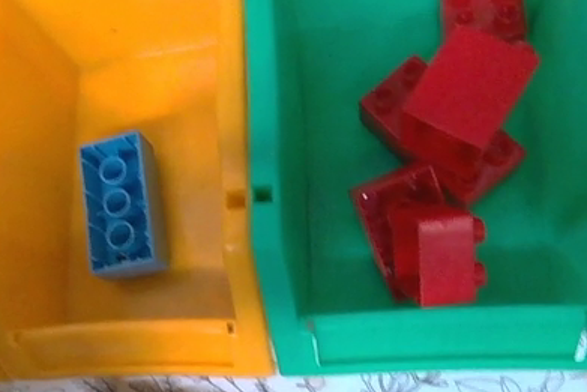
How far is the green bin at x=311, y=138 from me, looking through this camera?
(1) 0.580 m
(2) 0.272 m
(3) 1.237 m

(2) 0.272 m

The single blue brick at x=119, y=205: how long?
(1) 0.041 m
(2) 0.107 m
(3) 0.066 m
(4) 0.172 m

(3) 0.066 m

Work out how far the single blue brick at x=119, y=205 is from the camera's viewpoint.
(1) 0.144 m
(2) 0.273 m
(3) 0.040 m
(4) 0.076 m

(2) 0.273 m

